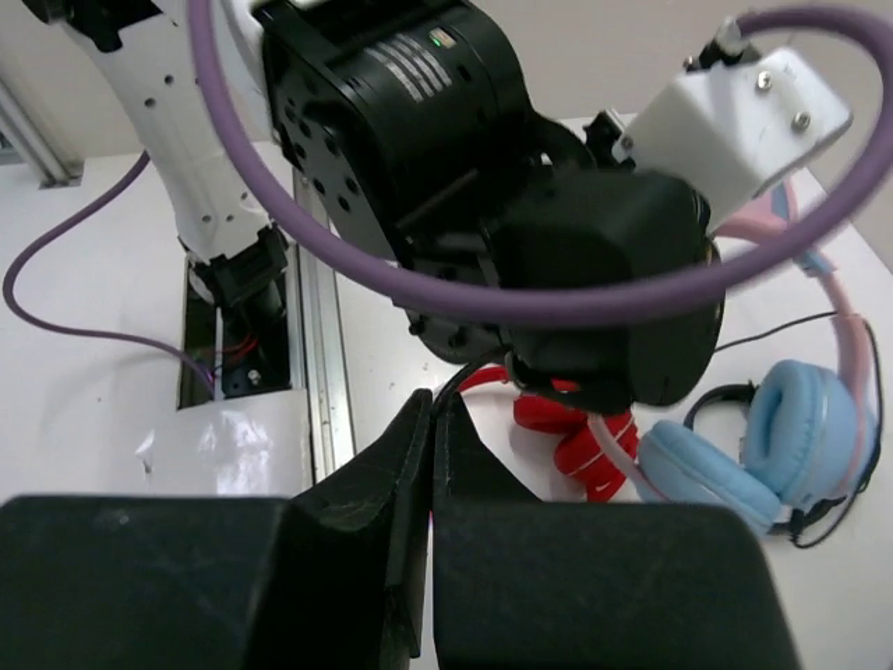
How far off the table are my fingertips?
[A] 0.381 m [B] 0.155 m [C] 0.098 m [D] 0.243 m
A
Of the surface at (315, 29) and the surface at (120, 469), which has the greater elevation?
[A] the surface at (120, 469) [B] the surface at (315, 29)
B
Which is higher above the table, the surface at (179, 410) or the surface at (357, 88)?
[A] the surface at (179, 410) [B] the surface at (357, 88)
B
